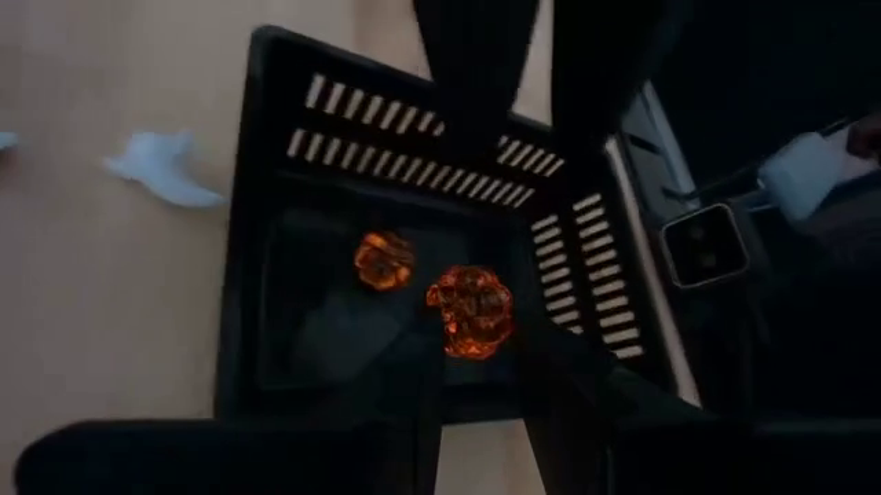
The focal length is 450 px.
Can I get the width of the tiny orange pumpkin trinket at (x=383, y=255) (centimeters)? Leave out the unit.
2.3

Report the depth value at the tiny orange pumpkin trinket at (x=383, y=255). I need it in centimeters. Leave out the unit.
16.9

